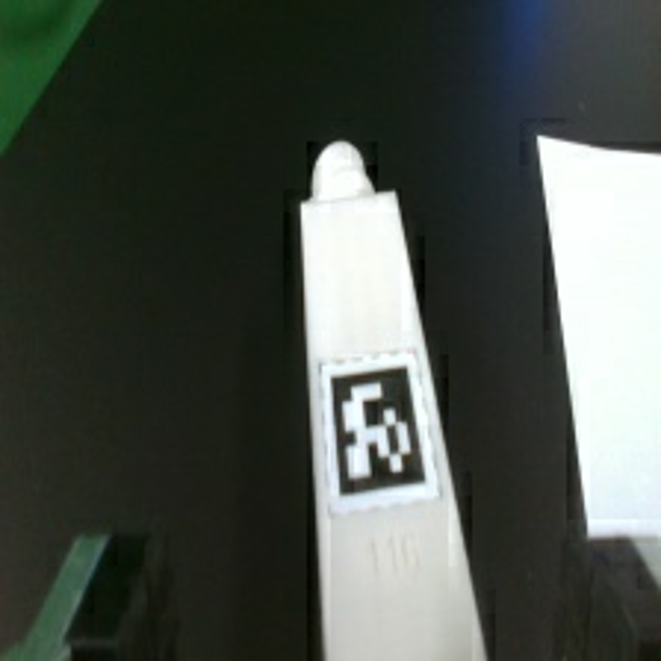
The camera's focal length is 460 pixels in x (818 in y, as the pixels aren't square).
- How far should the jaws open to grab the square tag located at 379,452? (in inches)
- 0.9 in.
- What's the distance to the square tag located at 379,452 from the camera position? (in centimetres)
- 10.4 cm.
